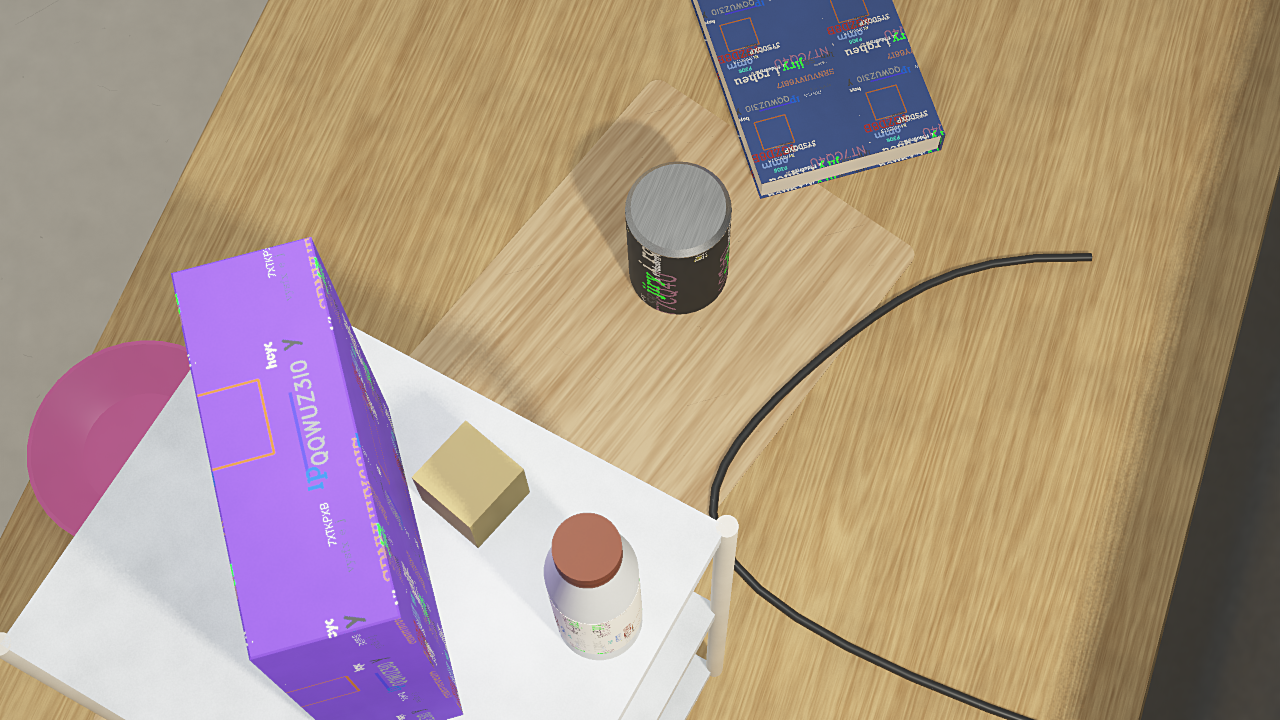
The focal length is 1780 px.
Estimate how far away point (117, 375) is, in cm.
130.0
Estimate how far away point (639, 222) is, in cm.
122.7
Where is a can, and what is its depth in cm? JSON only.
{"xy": [678, 237], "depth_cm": 122.2}
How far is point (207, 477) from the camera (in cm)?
90.7
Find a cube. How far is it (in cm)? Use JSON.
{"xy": [471, 483], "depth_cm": 86.2}
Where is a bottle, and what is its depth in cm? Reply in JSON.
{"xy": [594, 587], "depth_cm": 75.8}
